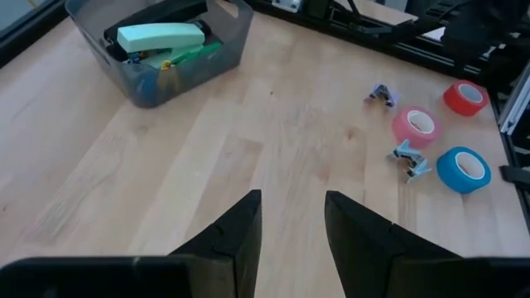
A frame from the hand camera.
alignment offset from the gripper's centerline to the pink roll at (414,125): 20.5 cm to the right, then 4.2 cm down.
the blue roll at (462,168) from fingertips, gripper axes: 25.5 cm to the right, then 9.0 cm down, then 23.7 cm forward.
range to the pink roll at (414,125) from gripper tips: 35.4 cm.
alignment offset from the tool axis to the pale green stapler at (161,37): 14.7 cm to the left, then 7.7 cm up.
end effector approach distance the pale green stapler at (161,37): 27.7 cm.
